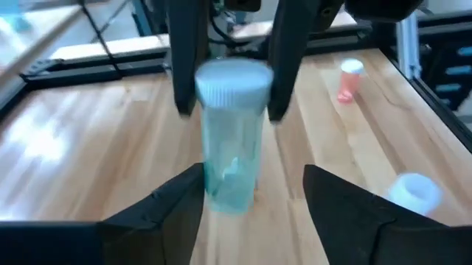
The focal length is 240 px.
- If paint floods the photo upward from the bottom, does the white cap located at (415, 192) stay clear of it longer than the orange bottle located at (351, 65)?
= no
- To stretch a string straight from the camera to one object, which needs the shorter string, the white cap located at (415, 192) or the orange bottle located at (351, 65)?
= the white cap
- Which statement about distance from the camera is false: the white cap located at (415, 192) is nearer or the orange bottle located at (351, 65) is nearer?
= the orange bottle is nearer
- Suppose the orange bottle located at (351, 65) stays put and the gripper edges left from the camera's view. Does the gap between them shrink?
= no
- To slide the orange bottle located at (351, 65) to the nearest side edge of the photo, which way should it move, right or left?
= right
- If this photo were flipped top-to-bottom, on which side of centre would the white cap located at (415, 192) be: left or right?
= right
